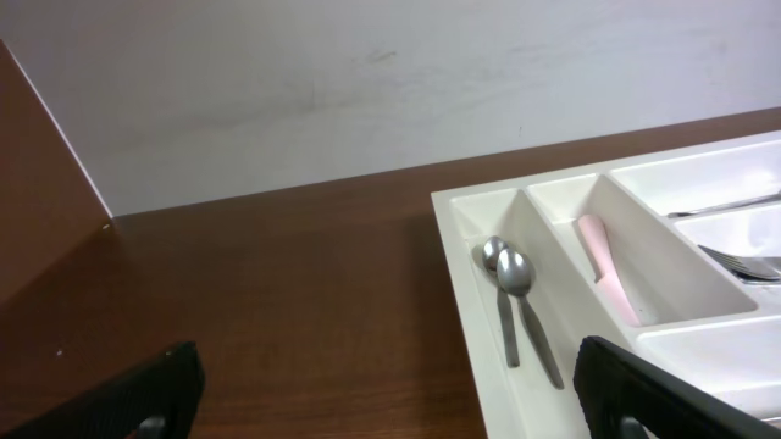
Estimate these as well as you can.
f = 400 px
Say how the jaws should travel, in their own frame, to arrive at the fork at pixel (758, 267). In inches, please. Right: 11 in, then down: 4 in, then forward: 8 in
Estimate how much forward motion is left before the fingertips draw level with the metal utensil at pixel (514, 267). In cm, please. 22 cm
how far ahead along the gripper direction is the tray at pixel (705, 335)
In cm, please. 10 cm
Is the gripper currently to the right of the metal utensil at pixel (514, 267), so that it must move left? No
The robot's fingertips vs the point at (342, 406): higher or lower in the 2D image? Higher
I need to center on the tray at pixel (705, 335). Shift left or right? Right
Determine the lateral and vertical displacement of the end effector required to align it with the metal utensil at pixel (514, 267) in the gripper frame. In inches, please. Right: 4 in, then down: 5 in
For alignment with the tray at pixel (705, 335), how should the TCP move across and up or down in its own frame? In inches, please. Right: 7 in, then down: 3 in
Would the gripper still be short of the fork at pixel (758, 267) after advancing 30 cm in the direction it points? No
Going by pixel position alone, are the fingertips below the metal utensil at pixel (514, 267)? Yes
